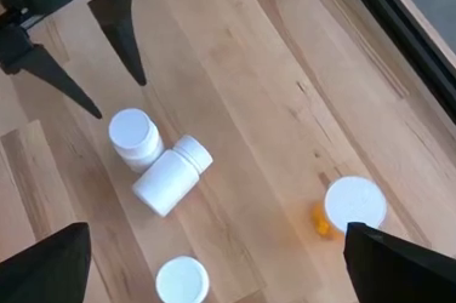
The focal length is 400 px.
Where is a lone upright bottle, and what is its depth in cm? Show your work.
Location: (182, 281)
Endpoints: (155, 283), (209, 283)
Span in the image = 209 - 155 = 54 px
Real span: about 3.9 cm
Distance from the camera = focal length * real span / span in the image = 400 * 3.9 / 54 = 28.9 cm
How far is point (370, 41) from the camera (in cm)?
40.1
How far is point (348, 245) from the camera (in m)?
0.107
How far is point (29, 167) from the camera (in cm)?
39.6
